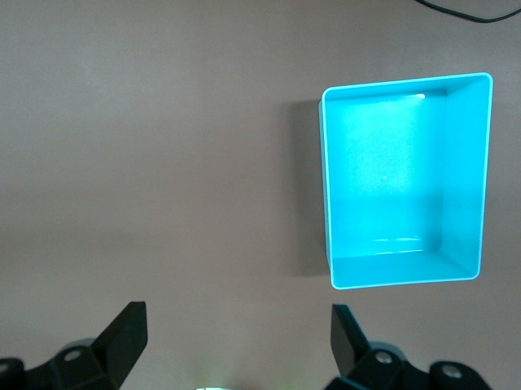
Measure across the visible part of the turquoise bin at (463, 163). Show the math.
Actual size ~ 24.6 cm
Edge pixels: (323, 186), (486, 176)
Size in the image = sqrt((486 - 323)**2 + (186 - 176)**2) = 163 px
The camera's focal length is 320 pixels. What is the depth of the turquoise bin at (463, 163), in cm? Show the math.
Depth = focal length * actual size / size in the image = 320 * 24.6 / 163 = 48.3 cm
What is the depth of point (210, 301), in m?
0.65
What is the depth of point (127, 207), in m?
0.60
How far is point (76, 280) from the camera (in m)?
0.64
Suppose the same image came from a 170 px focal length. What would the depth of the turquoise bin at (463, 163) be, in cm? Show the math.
Depth = focal length * actual size / size in the image = 170 * 24.6 / 163 = 25.7 cm
